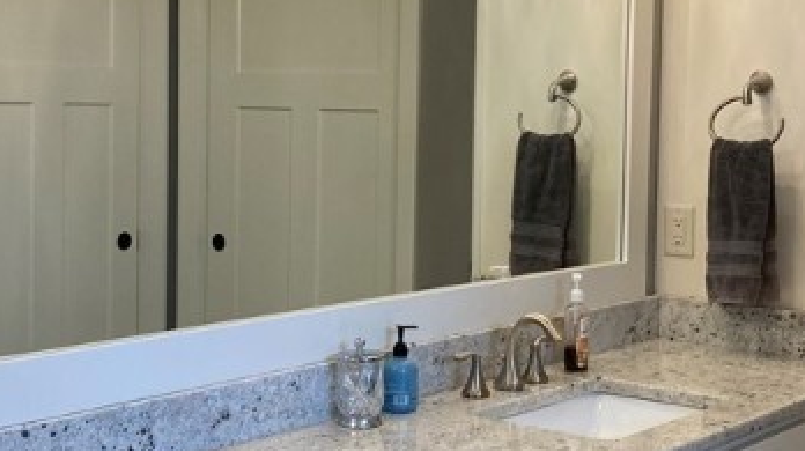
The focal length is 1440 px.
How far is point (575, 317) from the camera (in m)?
2.979
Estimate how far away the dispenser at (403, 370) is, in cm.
257.6
